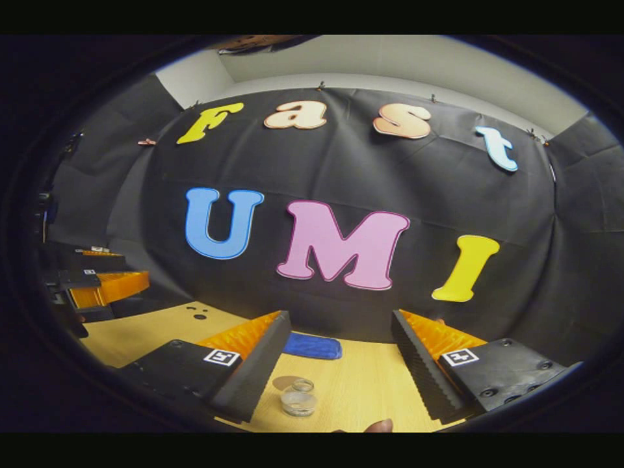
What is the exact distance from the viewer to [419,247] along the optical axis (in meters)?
0.667

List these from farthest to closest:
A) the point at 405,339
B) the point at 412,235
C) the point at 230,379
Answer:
1. the point at 412,235
2. the point at 405,339
3. the point at 230,379

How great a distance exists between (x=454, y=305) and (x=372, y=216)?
507 mm

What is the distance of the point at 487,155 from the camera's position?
24.50 inches

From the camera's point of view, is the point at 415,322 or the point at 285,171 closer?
the point at 415,322

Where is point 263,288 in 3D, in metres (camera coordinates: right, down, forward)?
(-0.186, 0.229, 0.769)

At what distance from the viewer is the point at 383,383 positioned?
512 mm

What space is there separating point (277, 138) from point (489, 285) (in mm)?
1075

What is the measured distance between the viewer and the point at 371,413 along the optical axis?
35.4cm

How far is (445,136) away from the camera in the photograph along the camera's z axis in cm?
66.0

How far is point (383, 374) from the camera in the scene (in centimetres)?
56.3

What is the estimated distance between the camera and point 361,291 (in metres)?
0.708

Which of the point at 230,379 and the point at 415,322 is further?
the point at 415,322

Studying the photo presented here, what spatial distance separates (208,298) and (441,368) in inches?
36.71

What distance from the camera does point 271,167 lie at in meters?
0.764

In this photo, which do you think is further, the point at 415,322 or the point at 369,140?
the point at 369,140

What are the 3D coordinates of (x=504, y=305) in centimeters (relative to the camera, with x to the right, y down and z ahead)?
(84.0, 33.2, 59.9)

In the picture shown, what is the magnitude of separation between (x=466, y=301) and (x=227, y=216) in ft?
3.310

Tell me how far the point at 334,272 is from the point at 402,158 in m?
0.523

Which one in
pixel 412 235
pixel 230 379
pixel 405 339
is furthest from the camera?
pixel 412 235

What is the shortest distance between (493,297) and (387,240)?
565 millimetres

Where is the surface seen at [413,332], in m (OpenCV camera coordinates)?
(0.057, 0.063, 0.100)

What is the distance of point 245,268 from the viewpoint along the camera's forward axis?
2.552ft
